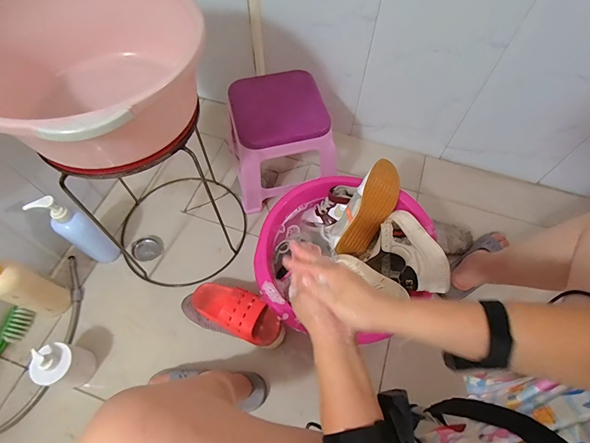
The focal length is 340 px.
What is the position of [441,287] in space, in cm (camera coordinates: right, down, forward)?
(27.9, 12.6, 64.5)

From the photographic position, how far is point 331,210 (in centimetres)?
83.5

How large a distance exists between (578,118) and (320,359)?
1004 mm

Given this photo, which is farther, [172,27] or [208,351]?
[208,351]

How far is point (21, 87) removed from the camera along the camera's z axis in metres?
0.546

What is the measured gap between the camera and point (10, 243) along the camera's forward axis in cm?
78.9

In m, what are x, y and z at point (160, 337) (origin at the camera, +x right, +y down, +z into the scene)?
(-0.336, 0.288, 0.844)

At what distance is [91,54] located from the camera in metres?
0.597

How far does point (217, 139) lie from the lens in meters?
1.160

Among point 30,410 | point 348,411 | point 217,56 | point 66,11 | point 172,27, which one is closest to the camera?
point 348,411

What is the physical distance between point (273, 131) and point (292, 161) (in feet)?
0.873

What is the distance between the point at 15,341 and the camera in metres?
0.831

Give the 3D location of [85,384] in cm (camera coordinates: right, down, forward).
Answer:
(-48.5, 37.8, 78.7)

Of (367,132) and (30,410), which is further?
(367,132)

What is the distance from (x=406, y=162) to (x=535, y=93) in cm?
36.7

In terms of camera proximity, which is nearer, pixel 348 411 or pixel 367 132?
pixel 348 411

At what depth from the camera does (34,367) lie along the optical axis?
69.1 centimetres

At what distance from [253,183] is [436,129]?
587 mm

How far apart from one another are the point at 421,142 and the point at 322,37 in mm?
448

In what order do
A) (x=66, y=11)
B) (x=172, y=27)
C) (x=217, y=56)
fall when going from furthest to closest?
1. (x=217, y=56)
2. (x=172, y=27)
3. (x=66, y=11)

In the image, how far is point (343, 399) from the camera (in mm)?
374

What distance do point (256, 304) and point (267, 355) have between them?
0.153 metres

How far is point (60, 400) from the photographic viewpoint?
0.760 m
